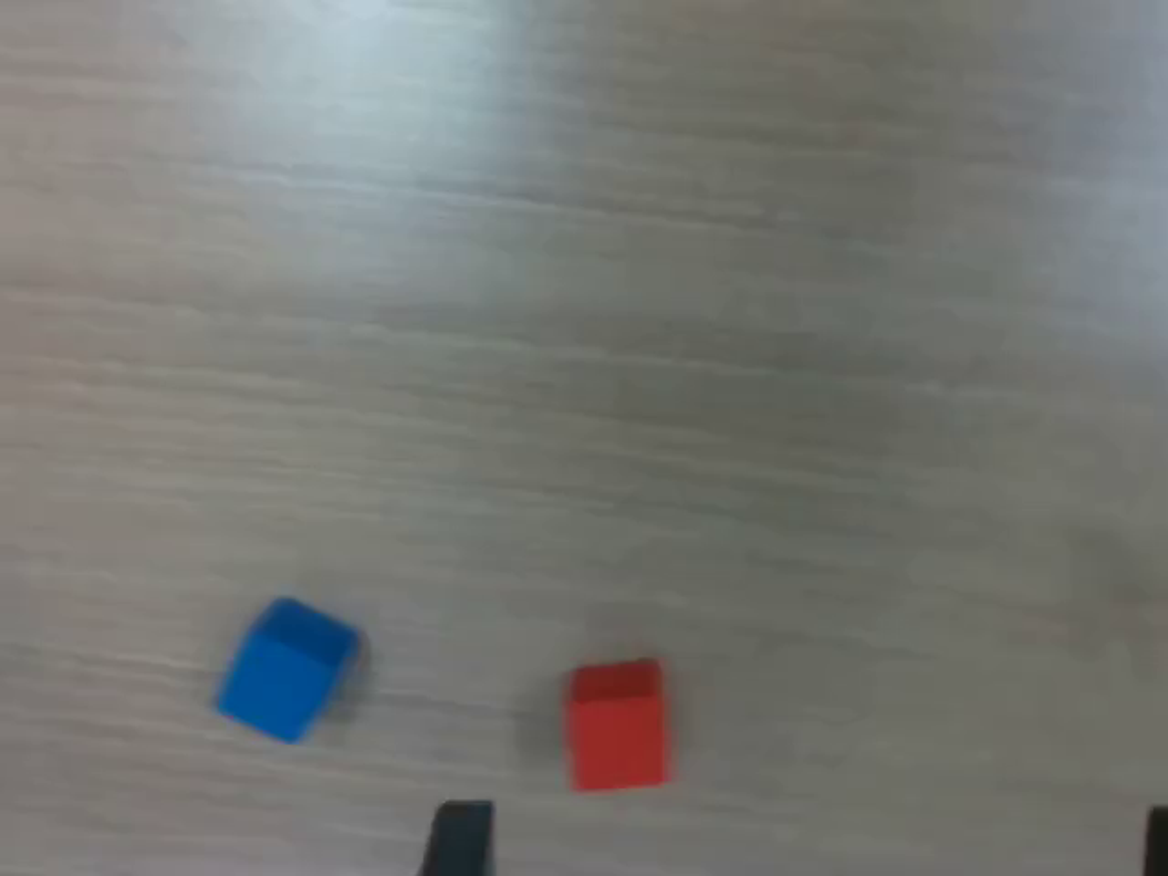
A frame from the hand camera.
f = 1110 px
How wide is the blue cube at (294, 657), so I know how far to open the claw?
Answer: Close to 2.6 centimeters.
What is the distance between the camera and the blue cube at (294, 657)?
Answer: Its depth is about 29.1 centimeters.
